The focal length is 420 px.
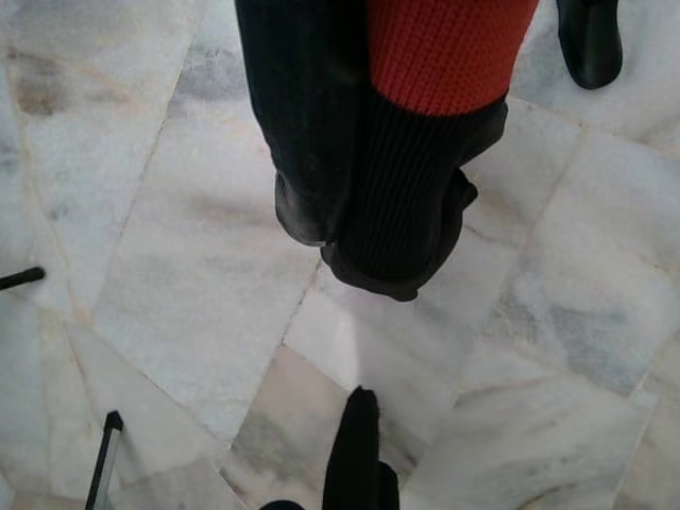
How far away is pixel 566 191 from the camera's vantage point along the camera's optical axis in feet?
1.992

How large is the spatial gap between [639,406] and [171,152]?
83.0cm

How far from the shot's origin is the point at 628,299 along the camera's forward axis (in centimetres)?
62.7

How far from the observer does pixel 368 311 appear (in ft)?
2.186

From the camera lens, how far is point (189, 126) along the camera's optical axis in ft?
2.149

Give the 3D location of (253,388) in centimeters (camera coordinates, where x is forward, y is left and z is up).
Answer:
(71.4, 14.9, -21.6)

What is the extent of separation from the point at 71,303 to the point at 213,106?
42.7 cm

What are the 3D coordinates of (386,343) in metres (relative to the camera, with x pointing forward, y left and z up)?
(0.672, -0.070, -0.132)

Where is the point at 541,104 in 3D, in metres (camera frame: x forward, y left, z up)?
(0.598, -0.282, 0.219)

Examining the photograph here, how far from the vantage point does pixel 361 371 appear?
0.685 metres

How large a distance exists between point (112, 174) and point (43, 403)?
1.515ft

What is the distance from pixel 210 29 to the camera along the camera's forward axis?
2.056ft

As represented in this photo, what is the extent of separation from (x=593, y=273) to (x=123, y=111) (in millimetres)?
761

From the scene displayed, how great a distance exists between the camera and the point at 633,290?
625 millimetres

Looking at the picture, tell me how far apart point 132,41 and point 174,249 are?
322 millimetres

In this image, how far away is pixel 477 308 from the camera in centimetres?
64.8

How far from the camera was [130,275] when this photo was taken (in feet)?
2.330

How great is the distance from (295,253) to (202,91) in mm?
284
